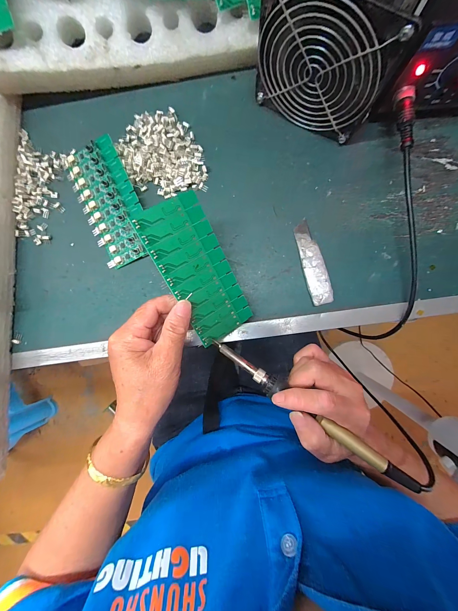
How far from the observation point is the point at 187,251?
0.221 meters

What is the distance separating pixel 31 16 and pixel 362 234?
1.346ft

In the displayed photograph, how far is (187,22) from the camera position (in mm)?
249

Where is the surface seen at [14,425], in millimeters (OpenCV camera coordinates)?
(-810, 452, 900)

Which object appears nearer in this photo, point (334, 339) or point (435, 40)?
point (435, 40)

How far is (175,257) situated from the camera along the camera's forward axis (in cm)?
21.7

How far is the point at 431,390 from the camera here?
43.34 inches

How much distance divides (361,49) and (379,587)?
388 millimetres

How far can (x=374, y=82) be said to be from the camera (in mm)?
198

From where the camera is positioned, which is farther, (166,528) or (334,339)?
(334,339)

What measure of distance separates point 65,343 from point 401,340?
135.4 centimetres

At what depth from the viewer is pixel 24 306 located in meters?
0.297

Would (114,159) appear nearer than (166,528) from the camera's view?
No

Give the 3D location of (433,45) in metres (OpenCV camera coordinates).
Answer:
(0.170, -0.217, 0.198)

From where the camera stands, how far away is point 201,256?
0.228 meters

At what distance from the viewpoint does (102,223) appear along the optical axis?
27.9 centimetres

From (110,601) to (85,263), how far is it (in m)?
0.302

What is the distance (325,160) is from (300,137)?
4.1 centimetres

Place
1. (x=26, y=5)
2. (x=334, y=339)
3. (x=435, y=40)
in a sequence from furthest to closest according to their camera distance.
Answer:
1. (x=334, y=339)
2. (x=26, y=5)
3. (x=435, y=40)

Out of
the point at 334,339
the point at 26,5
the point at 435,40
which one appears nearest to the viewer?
the point at 435,40

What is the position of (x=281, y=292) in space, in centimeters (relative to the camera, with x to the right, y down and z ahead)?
(6.2, -1.5, 27.9)

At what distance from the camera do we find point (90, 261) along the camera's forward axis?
11.49 inches

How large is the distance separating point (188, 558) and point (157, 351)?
0.518 ft
